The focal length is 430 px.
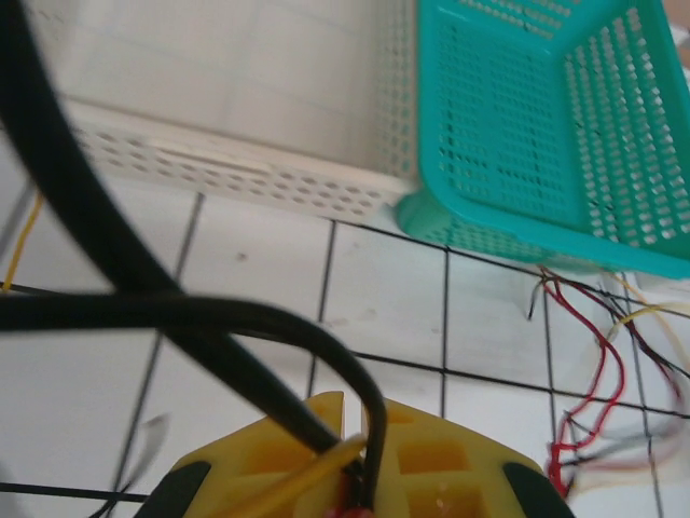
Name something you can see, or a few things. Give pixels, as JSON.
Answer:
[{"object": "looping black cable", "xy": [216, 314]}, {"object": "red cable", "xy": [604, 399]}]

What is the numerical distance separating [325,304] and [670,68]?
1.232ft

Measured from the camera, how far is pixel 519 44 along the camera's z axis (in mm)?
483

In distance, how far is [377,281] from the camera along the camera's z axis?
0.33 metres

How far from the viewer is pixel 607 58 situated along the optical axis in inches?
17.10

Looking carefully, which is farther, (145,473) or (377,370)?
(377,370)

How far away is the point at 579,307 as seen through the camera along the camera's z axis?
38.4 centimetres

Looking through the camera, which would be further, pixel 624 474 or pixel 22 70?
pixel 624 474

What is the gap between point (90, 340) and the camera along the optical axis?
9.80 inches

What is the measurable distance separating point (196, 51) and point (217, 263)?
0.18m

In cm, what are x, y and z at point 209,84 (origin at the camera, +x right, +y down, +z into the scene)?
(-10.4, -13.8, 33.2)

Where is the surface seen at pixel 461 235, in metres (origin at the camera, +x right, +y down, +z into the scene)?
(0.087, -0.019, 0.311)

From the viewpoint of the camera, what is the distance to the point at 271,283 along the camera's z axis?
297mm

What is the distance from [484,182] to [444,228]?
121mm

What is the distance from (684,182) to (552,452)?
24.3 centimetres

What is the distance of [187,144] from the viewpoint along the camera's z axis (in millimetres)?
224

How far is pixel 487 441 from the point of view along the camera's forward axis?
0.232 feet
